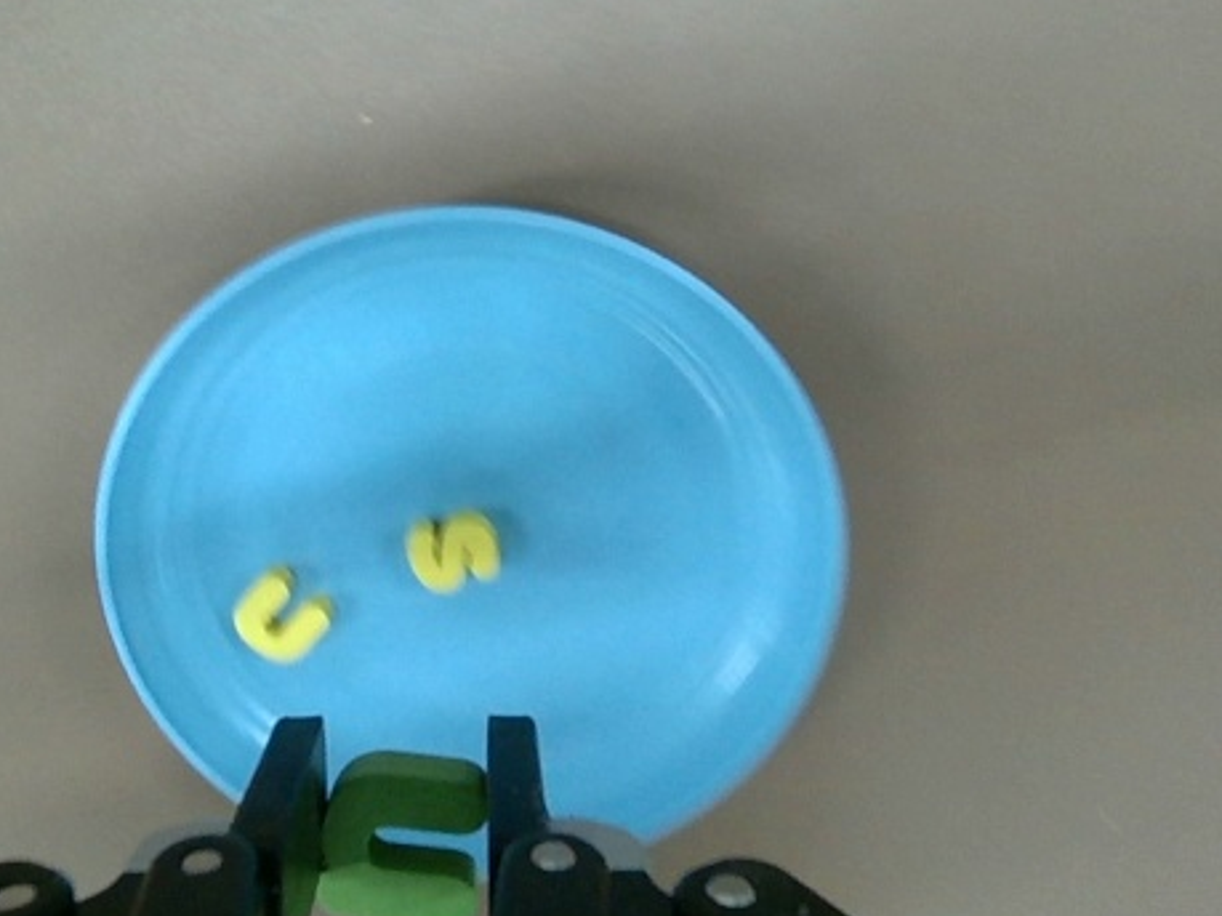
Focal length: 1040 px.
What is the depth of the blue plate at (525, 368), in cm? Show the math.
Real size ≈ 19.3 cm
Edge pixels: (102, 476), (844, 549)
Size in the image = √((844 - 102)² + (549 - 476)²) = 746 px
Distance = focal length × real size / size in the image = 1040 × 19.3 / 746 = 26.9 cm
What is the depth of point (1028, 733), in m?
0.314
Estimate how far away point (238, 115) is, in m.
0.262
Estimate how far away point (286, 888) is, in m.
0.130
